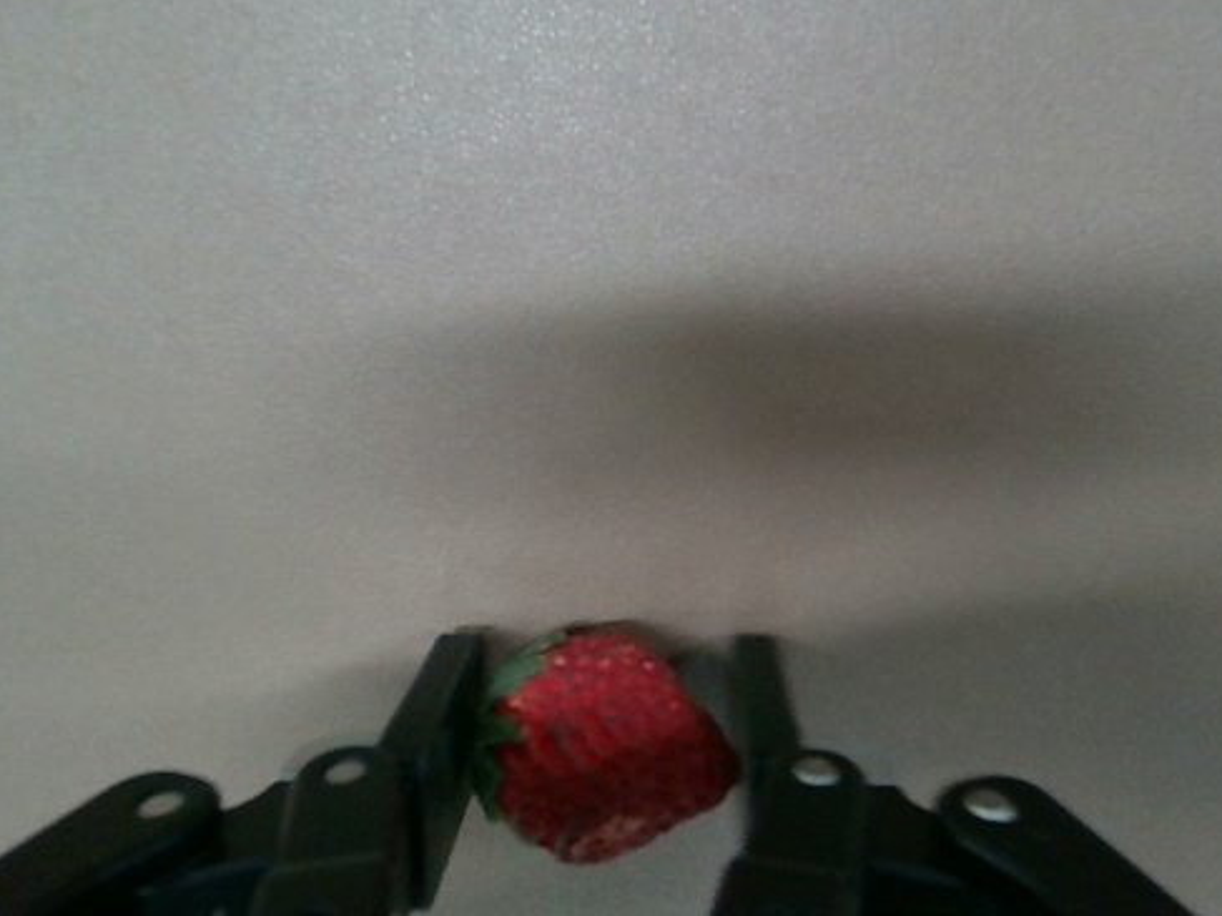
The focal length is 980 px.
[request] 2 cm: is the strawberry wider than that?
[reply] yep
